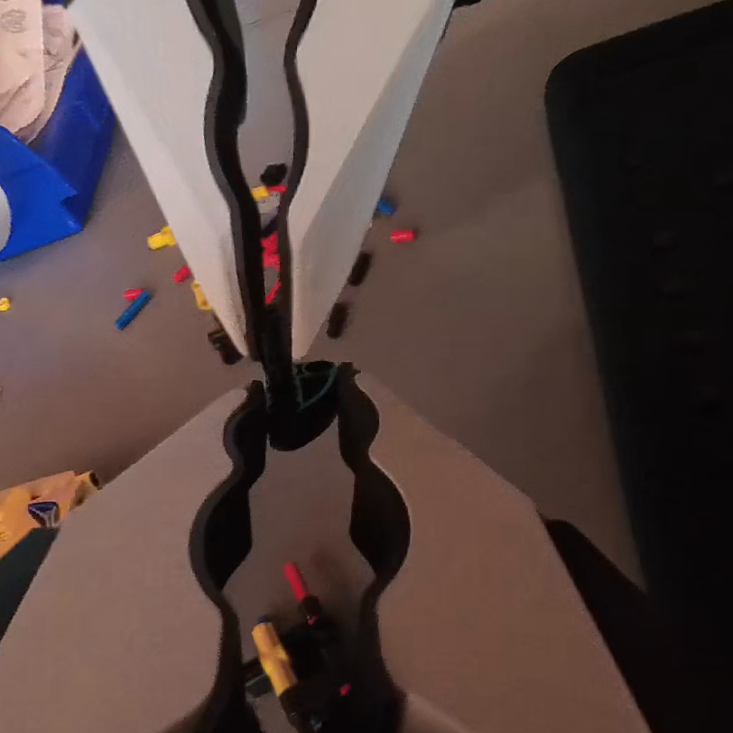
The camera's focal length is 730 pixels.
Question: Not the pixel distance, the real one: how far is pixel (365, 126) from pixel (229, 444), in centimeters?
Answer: approximately 5.5 cm

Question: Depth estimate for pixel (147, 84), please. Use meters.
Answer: approximately 0.122 m

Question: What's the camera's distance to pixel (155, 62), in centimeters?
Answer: approximately 12.2 cm

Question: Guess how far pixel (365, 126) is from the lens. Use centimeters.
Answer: approximately 12.1 cm

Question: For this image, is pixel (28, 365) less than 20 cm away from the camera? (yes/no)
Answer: no

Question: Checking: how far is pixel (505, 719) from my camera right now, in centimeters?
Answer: approximately 6.8 cm

